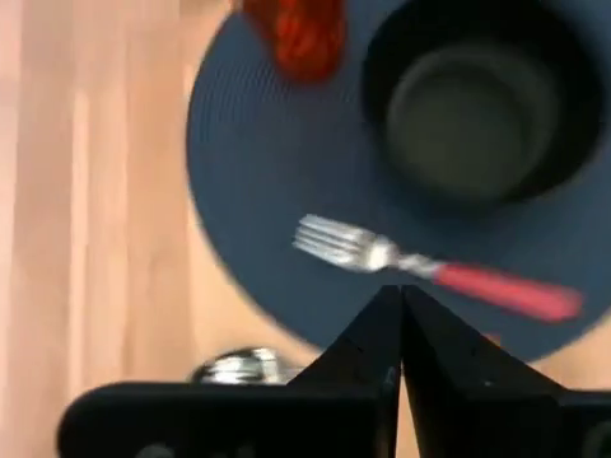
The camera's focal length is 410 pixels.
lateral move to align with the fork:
Right 4 cm.
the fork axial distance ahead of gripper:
17 cm.
